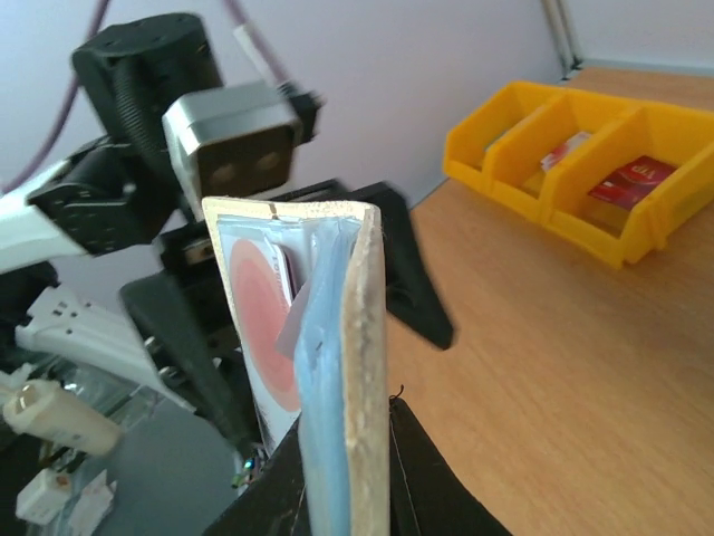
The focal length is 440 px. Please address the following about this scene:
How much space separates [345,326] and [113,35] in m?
0.235

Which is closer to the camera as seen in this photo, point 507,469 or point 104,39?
point 104,39

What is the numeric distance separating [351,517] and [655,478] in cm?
38.8

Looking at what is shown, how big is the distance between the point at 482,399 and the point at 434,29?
58.7 cm

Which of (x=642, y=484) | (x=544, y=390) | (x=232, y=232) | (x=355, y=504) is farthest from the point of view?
(x=544, y=390)

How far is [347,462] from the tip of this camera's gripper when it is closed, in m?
0.030

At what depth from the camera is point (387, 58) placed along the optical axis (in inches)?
28.10

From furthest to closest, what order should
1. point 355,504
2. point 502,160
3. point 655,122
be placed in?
1. point 502,160
2. point 655,122
3. point 355,504

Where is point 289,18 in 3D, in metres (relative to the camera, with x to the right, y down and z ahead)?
(-0.094, -0.361, 0.639)

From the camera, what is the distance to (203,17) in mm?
598

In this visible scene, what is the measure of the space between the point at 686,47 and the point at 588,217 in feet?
1.054

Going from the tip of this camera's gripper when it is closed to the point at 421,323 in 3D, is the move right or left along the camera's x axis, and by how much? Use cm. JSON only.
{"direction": "right", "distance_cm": 3.1}

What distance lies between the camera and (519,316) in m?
0.508

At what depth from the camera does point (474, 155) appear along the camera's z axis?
2.388 ft

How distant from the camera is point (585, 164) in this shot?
507 millimetres

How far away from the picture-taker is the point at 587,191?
0.525 m

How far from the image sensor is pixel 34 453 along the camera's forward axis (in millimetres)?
940

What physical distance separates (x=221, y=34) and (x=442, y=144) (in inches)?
16.53

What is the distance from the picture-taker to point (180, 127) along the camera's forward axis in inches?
6.03

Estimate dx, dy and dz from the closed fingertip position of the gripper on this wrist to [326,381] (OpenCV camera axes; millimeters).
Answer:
(-5, -15, -26)

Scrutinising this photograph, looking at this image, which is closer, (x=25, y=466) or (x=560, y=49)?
(x=560, y=49)

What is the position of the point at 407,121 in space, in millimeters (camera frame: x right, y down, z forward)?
(95, -254, 775)

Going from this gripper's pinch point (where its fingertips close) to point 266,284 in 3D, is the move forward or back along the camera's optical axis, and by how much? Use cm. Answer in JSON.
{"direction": "forward", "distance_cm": 3.6}

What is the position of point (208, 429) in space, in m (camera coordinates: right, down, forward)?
(-0.228, 0.257, 0.682)

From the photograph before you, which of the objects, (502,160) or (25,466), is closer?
(502,160)

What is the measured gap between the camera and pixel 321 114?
719mm

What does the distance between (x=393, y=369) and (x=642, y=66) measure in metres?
0.610
